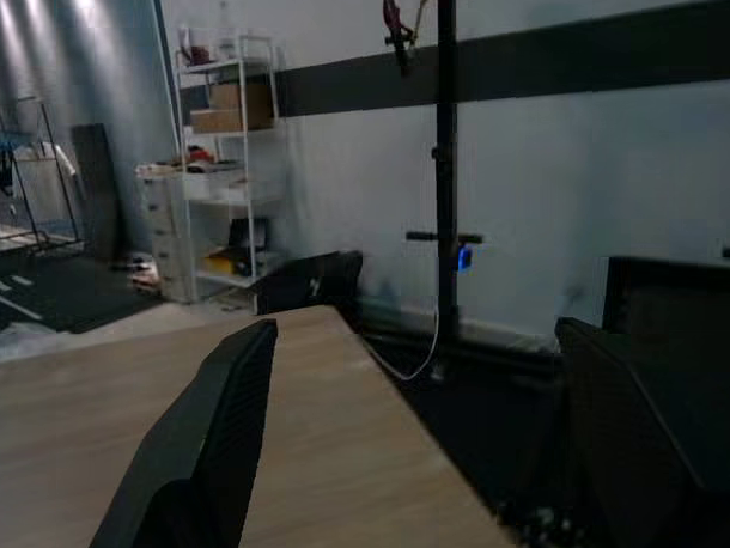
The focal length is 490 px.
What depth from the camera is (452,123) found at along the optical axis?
1360 mm

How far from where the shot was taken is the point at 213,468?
0.069 metres

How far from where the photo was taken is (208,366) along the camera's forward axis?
8.6cm

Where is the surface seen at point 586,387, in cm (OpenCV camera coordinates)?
(4.2, 2.1, 9.2)

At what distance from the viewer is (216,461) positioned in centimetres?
7.1

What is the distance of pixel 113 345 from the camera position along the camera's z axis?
2.041 ft

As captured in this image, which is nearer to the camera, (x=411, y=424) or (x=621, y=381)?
(x=621, y=381)

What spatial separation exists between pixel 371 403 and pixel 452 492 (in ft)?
0.439

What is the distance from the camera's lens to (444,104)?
134.9 centimetres

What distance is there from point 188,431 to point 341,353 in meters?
0.518

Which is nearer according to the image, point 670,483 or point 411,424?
point 670,483

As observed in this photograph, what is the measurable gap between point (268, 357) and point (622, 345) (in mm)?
68

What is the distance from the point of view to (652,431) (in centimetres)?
7.2

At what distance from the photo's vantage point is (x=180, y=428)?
0.235ft

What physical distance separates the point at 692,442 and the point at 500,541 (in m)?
0.307

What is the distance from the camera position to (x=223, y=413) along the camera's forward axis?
75 mm

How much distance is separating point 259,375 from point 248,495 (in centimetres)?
2.1

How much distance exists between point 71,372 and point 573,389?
2.006 feet

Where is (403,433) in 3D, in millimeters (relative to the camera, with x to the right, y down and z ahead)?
(35, 144, 439)

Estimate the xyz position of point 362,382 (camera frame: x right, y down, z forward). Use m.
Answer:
(-0.003, 0.116, 0.522)

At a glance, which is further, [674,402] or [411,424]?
[411,424]
